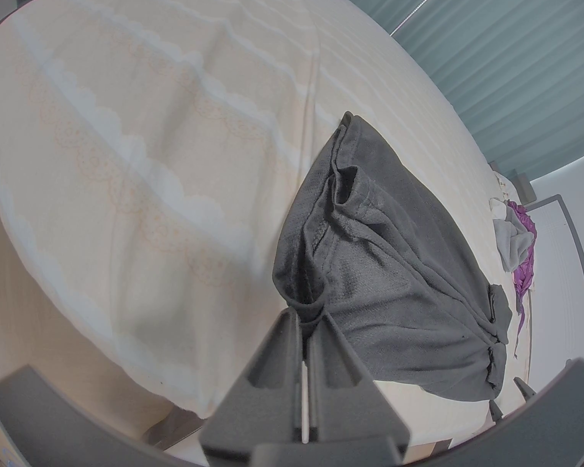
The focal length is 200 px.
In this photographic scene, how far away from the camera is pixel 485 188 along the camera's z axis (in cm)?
51.0

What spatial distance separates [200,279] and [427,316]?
0.195 m

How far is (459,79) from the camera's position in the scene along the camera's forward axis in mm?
837

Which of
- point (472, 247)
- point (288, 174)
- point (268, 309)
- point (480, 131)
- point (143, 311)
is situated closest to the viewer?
point (143, 311)

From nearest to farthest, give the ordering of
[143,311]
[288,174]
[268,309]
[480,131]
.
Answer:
[143,311] < [268,309] < [288,174] < [480,131]

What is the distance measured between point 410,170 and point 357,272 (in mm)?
177

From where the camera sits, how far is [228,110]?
0.369 feet

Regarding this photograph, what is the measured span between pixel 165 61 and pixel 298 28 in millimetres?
217

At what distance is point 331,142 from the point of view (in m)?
0.152

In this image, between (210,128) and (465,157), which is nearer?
(210,128)

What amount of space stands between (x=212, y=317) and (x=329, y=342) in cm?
5.4

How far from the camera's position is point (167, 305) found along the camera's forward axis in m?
0.080

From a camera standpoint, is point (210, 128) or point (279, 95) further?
point (279, 95)

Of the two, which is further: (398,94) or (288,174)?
(398,94)

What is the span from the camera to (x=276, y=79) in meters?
0.139

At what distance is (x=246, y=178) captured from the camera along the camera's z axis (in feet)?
0.366

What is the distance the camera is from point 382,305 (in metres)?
0.133

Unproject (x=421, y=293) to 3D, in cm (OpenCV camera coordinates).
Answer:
(11.3, 5.6, 15.4)

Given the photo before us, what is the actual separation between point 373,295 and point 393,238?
0.049m

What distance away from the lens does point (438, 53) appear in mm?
783

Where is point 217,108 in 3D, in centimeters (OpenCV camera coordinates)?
(-4.9, -7.8, 10.9)

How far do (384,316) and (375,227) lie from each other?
0.067 m

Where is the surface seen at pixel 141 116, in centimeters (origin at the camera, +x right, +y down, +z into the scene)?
(-8.7, -6.4, 8.6)
